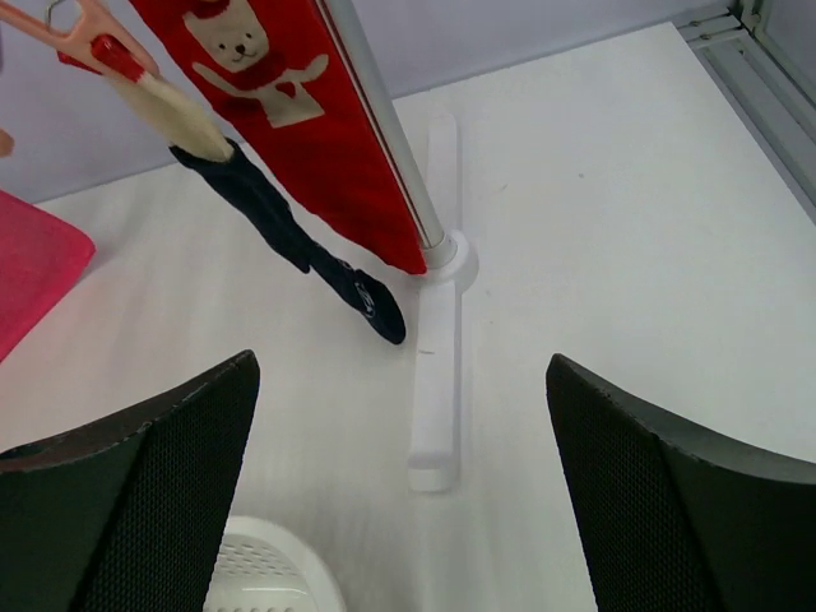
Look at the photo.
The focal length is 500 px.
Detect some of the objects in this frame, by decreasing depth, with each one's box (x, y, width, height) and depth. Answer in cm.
1. red fabric: [0, 191, 96, 170], 52.8 cm
2. white drying rack stand: [315, 0, 163, 492], 44.8 cm
3. black sock: [310, 244, 95, 100], 33.1 cm
4. white plastic basket: [204, 516, 142, 96], 29.2 cm
5. pink clothespin: [0, 0, 159, 82], 19.0 cm

